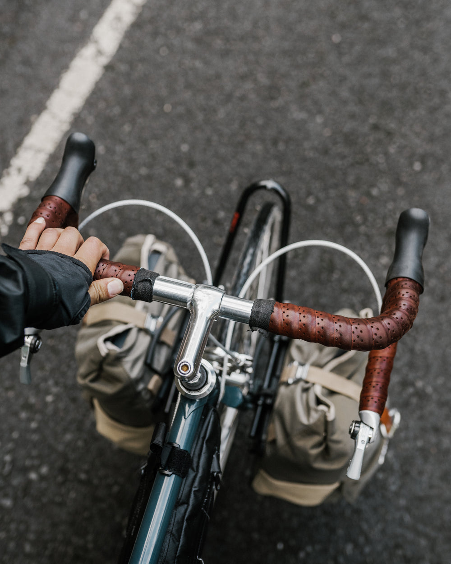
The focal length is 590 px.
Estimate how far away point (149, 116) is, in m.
1.367
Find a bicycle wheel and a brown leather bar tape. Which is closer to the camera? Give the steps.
Bicycle wheel: pixel (258, 288), depth ≈ 107.2 cm
Brown leather bar tape: pixel (352, 326), depth ≈ 63.9 cm
Comparison: 63.9 < 107.2
Closer to the camera: brown leather bar tape
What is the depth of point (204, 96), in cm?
137.9
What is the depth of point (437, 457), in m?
1.178
